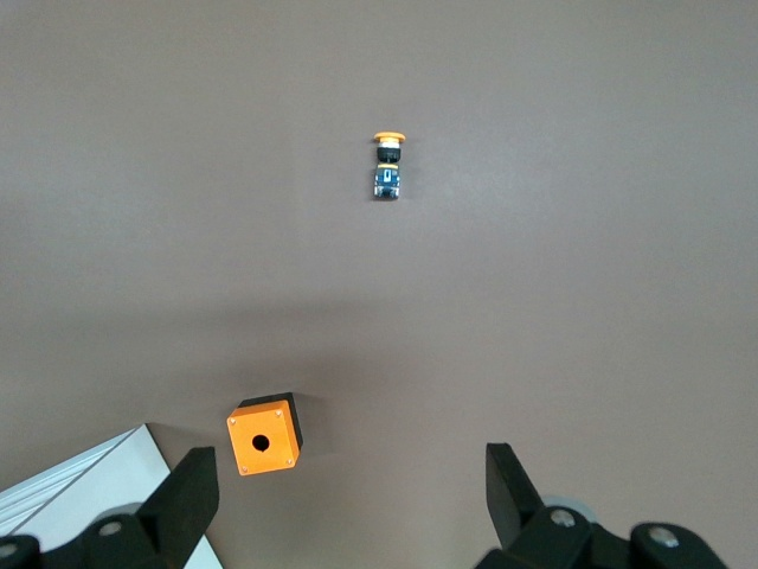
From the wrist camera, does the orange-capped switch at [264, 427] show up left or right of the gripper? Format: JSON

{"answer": "left"}

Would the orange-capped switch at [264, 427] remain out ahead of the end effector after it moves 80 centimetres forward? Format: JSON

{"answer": false}

